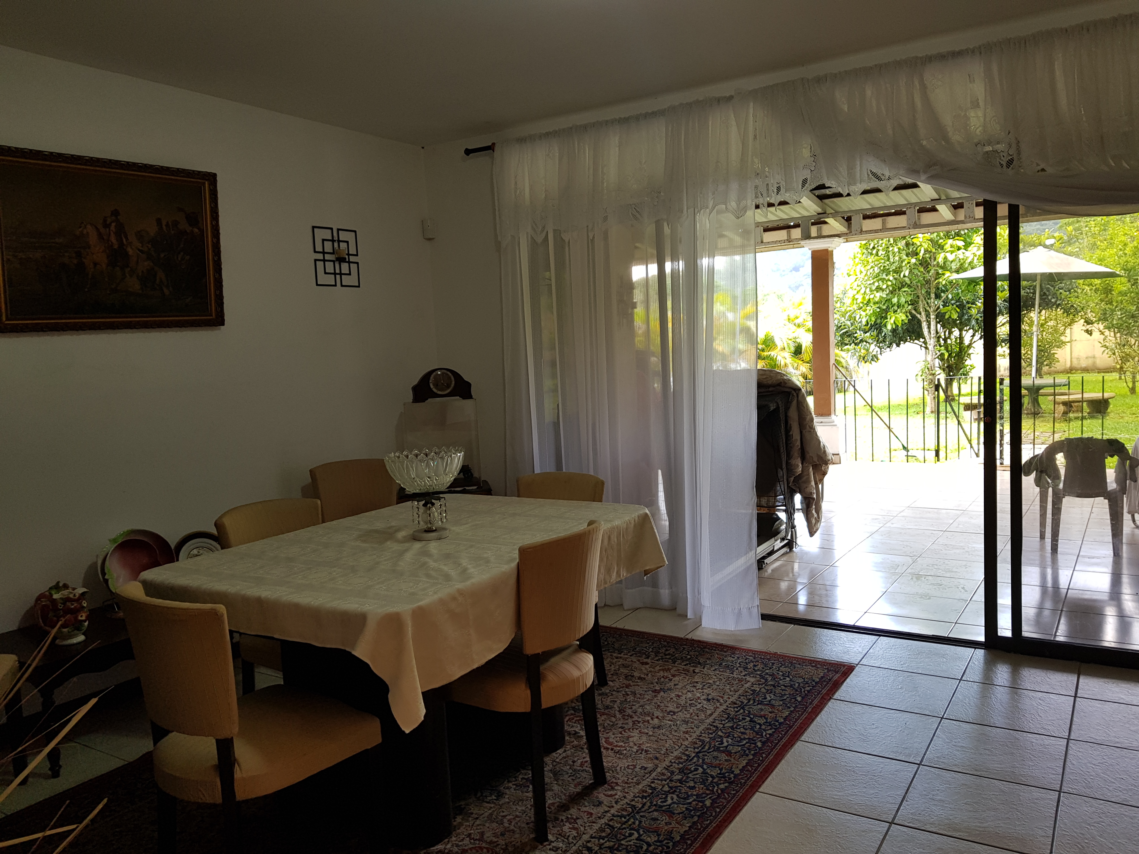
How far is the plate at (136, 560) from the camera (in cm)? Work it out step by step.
Edges: (100, 577), (168, 541)
Physical span: about 32.0 cm
Apparent span = sqrt((168 - 100)^2 + (577 - 541)^2) = 77 px
Focal length: about 860 px
Distance from the camera = focal length * physical span / apparent span = 860 * 32.0 / 77 = 357.4 cm
